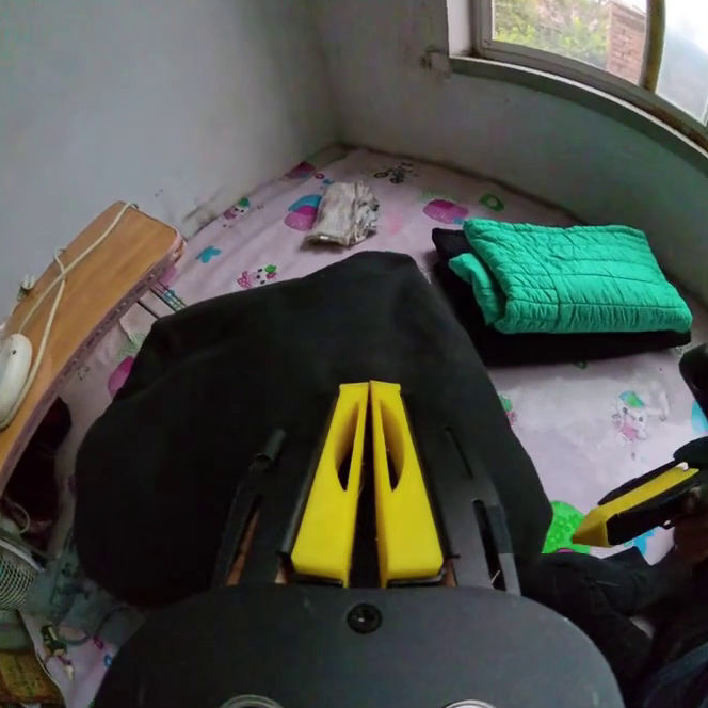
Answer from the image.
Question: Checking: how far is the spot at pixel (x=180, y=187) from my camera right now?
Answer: 111.6 centimeters.

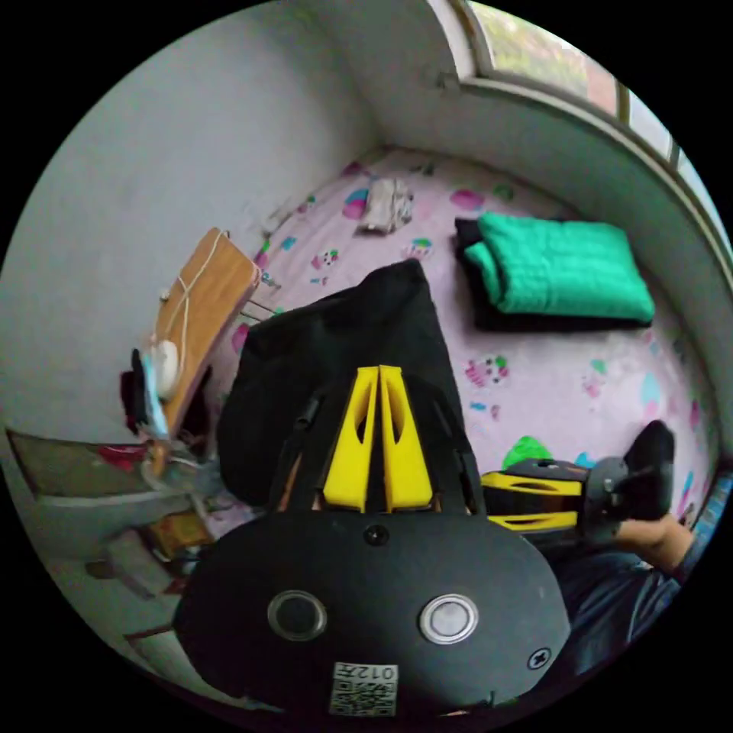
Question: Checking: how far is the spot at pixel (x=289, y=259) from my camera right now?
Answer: 108.5 centimeters.

